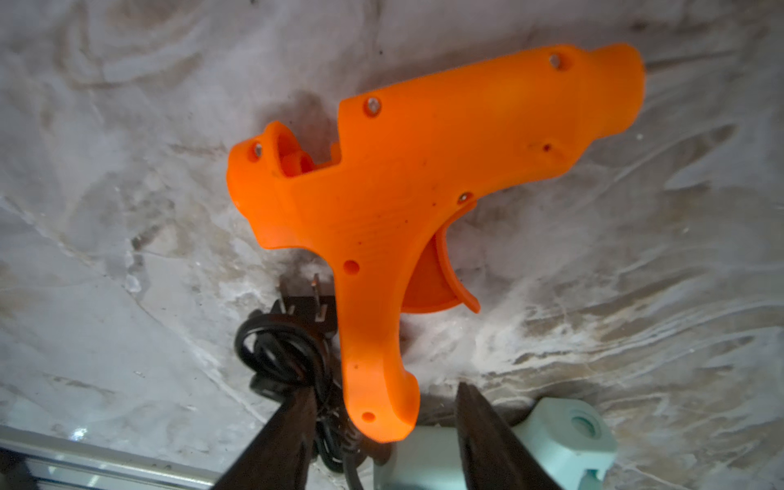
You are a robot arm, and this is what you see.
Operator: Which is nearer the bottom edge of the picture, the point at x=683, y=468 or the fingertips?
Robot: The point at x=683, y=468
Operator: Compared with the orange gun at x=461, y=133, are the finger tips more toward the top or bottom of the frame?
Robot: Bottom
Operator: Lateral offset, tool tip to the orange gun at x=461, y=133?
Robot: Right by 1.7 cm
